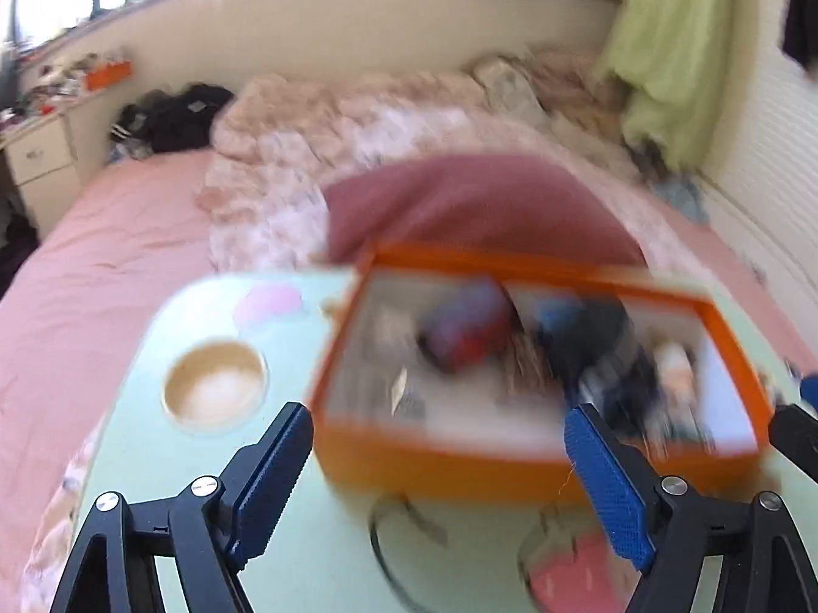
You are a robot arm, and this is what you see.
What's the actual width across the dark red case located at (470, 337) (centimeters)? Approximately 5.7 centimeters.
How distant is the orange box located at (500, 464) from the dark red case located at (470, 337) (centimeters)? Straight line: 8.0 centimeters.
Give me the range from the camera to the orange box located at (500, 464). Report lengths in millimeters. I'd say 130 millimeters.
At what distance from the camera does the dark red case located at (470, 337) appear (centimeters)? Maybe 19.6 centimeters.
